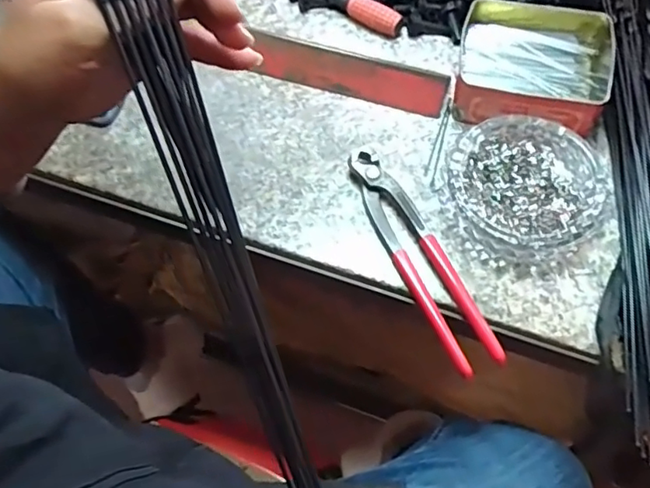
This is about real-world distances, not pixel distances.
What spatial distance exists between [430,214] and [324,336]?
2.328 ft

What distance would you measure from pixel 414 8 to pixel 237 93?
191 mm

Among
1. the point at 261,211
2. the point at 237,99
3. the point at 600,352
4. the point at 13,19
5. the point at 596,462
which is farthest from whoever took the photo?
the point at 596,462

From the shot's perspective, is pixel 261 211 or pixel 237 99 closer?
pixel 261 211

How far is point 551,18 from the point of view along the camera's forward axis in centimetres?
52.3

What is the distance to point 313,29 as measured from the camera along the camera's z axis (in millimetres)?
575

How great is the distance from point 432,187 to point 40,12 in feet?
1.078

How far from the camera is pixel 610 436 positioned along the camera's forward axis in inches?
39.63

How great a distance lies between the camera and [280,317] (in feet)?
3.818

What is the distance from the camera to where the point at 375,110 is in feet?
1.722

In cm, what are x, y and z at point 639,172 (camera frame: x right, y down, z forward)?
(24.7, -5.6, 45.6)

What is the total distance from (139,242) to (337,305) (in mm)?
452

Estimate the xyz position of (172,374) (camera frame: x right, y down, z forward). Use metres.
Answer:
(-0.241, 0.207, 0.921)

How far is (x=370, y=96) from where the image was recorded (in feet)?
1.735

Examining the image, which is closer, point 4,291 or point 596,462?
point 4,291

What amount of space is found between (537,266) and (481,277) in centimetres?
4.6

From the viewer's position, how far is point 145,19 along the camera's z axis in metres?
0.258

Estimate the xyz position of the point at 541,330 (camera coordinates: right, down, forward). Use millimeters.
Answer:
(162, 65, 435)

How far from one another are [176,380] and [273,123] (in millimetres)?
548

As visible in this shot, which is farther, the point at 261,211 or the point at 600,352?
the point at 261,211

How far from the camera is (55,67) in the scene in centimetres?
25.1

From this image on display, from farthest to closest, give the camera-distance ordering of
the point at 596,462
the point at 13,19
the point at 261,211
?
the point at 596,462, the point at 261,211, the point at 13,19

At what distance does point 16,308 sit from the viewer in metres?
0.581
